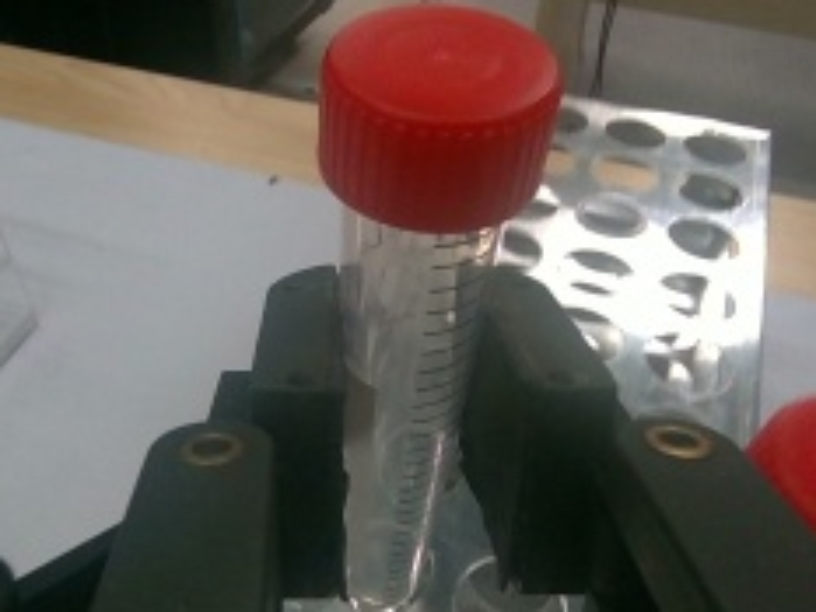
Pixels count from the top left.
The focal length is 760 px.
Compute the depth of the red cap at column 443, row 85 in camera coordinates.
From where the picture was taken, the red cap at column 443, row 85 is about 58 mm away.
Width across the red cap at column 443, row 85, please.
The red cap at column 443, row 85 has a width of 18 mm.
